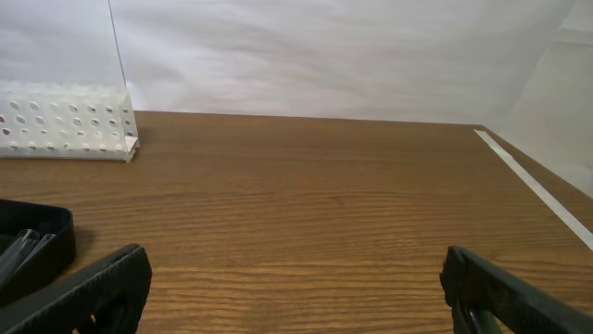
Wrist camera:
hey which is further back, the spot at pixel x=64, y=122 or the spot at pixel x=506, y=19
Use a full sentence.
As for the spot at pixel x=64, y=122 and the spot at pixel x=506, y=19, the farther away is the spot at pixel x=506, y=19.
Distance of the spot at pixel x=160, y=82 from the lens? No need to be exact. Answer in a sentence.
The distance from the camera to the spot at pixel x=160, y=82 comes out to 0.57 metres.
Estimate the distance from the camera to the spot at pixel x=370, y=216. No need to be exact. Use a full sentence.
From the viewpoint of this photo, the spot at pixel x=370, y=216 is 0.39 metres away.
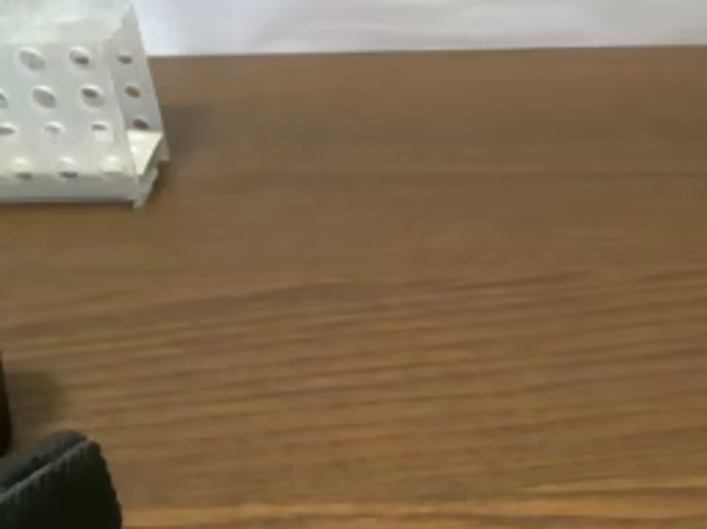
hey which is further back, the spot at pixel x=12, y=167 or the spot at pixel x=115, y=452
Use a full sentence.
As for the spot at pixel x=12, y=167 and the spot at pixel x=115, y=452, the farther away is the spot at pixel x=12, y=167.
Distance of the spot at pixel x=536, y=416 from the lens? No need to be exact. Answer in a sentence.
The distance from the camera to the spot at pixel x=536, y=416 comes out to 0.34 metres.
Estimate the distance from the camera to the spot at pixel x=500, y=128. No need to be exact. Use a full sentence.
From the viewpoint of this photo, the spot at pixel x=500, y=128 is 0.52 metres away.
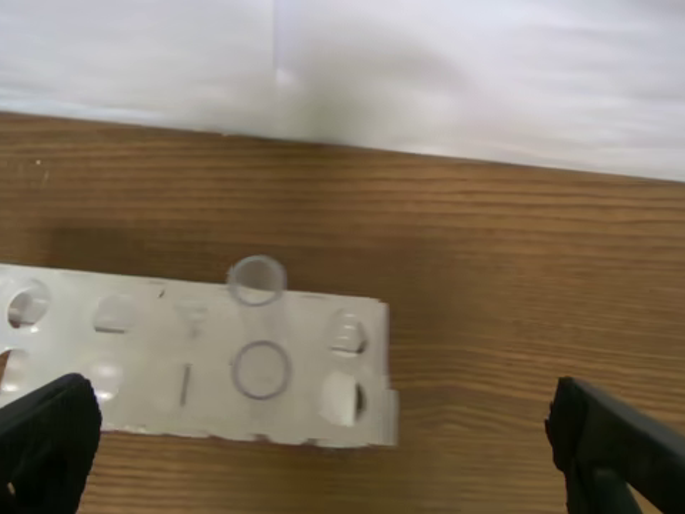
hey which is further back, the spot at pixel x=161, y=387 or the spot at pixel x=0, y=234
Use a full sentence.
As for the spot at pixel x=161, y=387 and the spot at pixel x=0, y=234, the farther away is the spot at pixel x=0, y=234.
Distance of the spot at pixel x=56, y=364 from the lens? No need to be exact. Answer in a sentence.
The distance from the camera to the spot at pixel x=56, y=364 comes out to 0.16 metres.
Estimate the distance from the camera to the spot at pixel x=417, y=473. No need to be exact. Use a full sentence.
From the viewpoint of this photo, the spot at pixel x=417, y=473 is 0.25 metres away.
